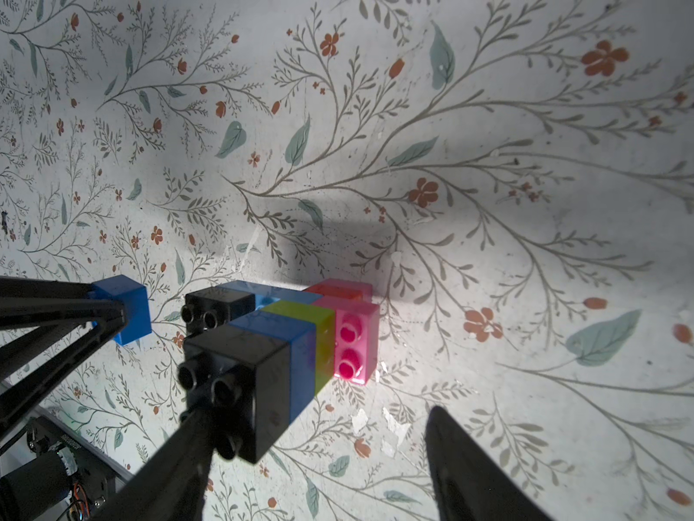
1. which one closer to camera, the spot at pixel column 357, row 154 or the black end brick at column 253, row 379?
That would be the black end brick at column 253, row 379.
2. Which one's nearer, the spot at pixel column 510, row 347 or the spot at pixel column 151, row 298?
The closer one is the spot at pixel column 510, row 347.
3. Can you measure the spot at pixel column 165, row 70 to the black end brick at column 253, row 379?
It's about 27.1 centimeters.
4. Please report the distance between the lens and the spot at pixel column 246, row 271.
22.8 centimeters from the camera.
